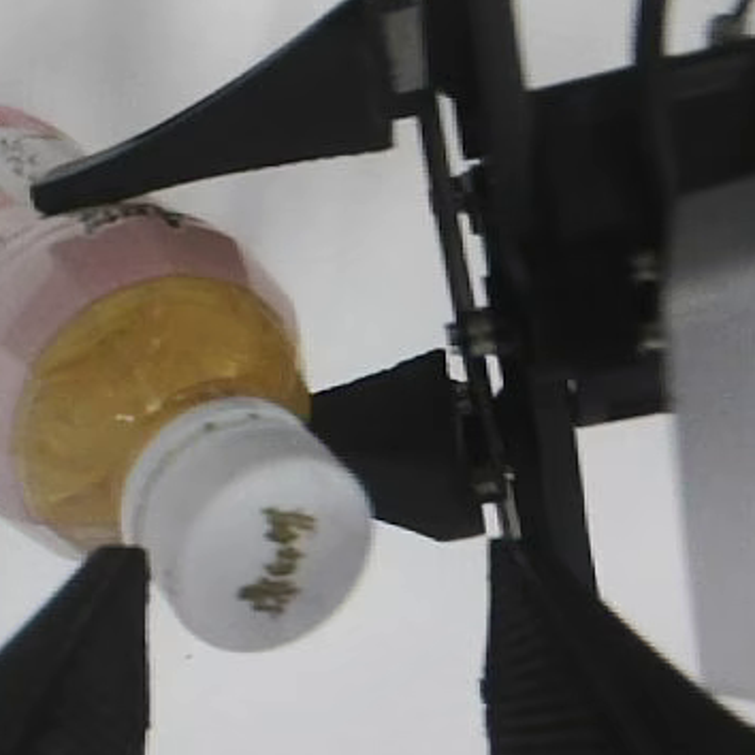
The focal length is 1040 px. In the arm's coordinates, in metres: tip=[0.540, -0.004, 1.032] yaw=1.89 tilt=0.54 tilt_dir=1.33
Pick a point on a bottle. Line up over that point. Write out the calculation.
Bottle: pixel (114, 367)
Spot straight below the gripper: (219, 466)
Offset right in the picture ≈ -0.002 m
Offset up in the picture ≈ -0.010 m, after correcting for the viewing angle (in raw pixels, the point is above the landing spot)
Picture right, in the arm's axes = (cos(yaw), sin(yaw)) = (cos(1.89), sin(1.89)) = (-0.314, 0.949)
Picture up, in the arm's axes = (-sin(yaw), cos(yaw)) = (-0.949, -0.314)
Move = offset right * picture right + offset up * picture up = -0.002 * (-0.314, 0.949) + (-0.010) * (-0.949, -0.314) = (0.010, 0.001) m
Target = tip + move = (0.540, -0.004) + (0.010, 0.001) = (0.550, -0.003) m
Distance to move = sqrt(0.010^2 + 0.001^2) = 0.010 m
Lined up already (within 0.02 m)? 0.010 < 0.02, so yes
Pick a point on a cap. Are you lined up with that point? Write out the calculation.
Cap: pixel (252, 523)
Spot straight below the gripper: (219, 466)
Offset right in the picture ≈ 0.003 m
Offset up in the picture ≈ -0.008 m
Picture right, in the arm's axes = (cos(yaw), sin(yaw)) = (cos(1.89), sin(1.89)) = (-0.314, 0.949)
Picture up, in the arm's axes = (-sin(yaw), cos(yaw)) = (-0.949, -0.314)
Move = offset right * picture right + offset up * picture up = 0.003 * (-0.314, 0.949) + (-0.008) * (-0.949, -0.314) = (0.007, 0.005) m
Target = tip + move = (0.540, -0.004) + (0.007, 0.005) = (0.547, 0.001) m
Distance to move = sqrt(0.007^2 + 0.005^2) = 0.009 m
Lined up (within 0.02 m)? 0.009 < 0.02, so yes
